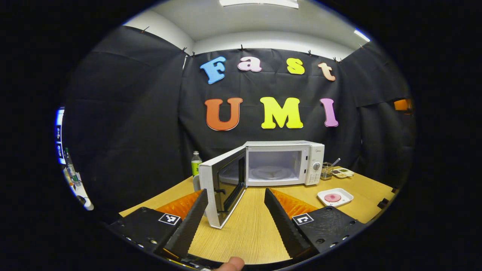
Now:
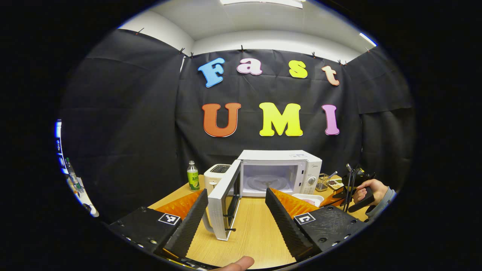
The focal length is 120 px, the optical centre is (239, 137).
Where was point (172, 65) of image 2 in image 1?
[175, 63]
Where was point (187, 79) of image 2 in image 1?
[189, 77]
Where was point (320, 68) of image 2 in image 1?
[316, 65]
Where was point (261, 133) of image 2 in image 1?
[263, 126]
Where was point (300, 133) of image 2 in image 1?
[301, 125]
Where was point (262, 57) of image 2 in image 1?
[261, 56]
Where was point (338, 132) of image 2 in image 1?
[337, 124]
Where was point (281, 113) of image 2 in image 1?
[281, 106]
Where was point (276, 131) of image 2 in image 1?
[277, 123]
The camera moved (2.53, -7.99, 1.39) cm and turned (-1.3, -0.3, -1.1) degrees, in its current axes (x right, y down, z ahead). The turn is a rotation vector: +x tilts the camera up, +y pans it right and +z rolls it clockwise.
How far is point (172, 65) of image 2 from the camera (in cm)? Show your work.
Same point in image 1: (175, 63)
Lens distortion: too large to triangulate
Estimated depth ≈ 77.7 cm
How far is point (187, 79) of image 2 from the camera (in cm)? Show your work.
Same point in image 1: (189, 77)
Lens distortion: too large to triangulate
Estimated depth ≈ 91.9 cm
